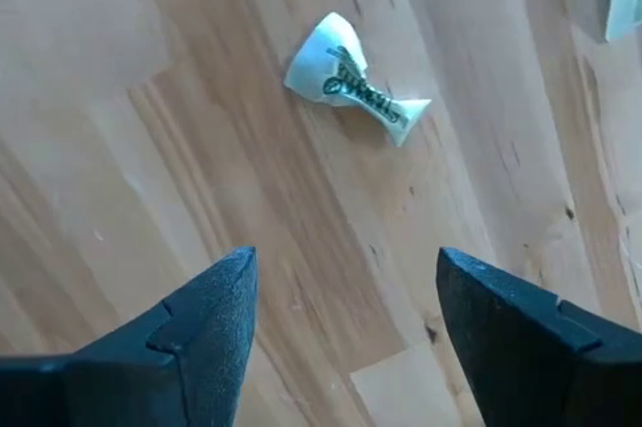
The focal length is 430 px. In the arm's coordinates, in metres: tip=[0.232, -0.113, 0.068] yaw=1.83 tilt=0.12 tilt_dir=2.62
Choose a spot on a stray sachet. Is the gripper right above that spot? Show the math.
Stray sachet: pixel (326, 77)
Going straight down, the gripper lands at: (318, 180)
Offset right in the image ≈ 0.002 m
Offset up in the image ≈ 0.044 m
Image right, in the arm's axes = (cos(yaw), sin(yaw)) = (cos(1.83), sin(1.83)) = (-0.256, 0.967)
Image up, in the arm's axes = (-sin(yaw), cos(yaw)) = (-0.967, -0.256)
Move = offset right · image right + offset up · image up = 0.002 · (-0.256, 0.967) + 0.044 · (-0.967, -0.256) = (-0.043, -0.009) m
Target = tip + move = (0.232, -0.113) + (-0.043, -0.009) = (0.189, -0.122) m
Length of the move = √((-0.043)² + (-0.009)²) = 0.044 m
Lined up (within 0.02 m)? 0.044 ≥ 0.02, so no
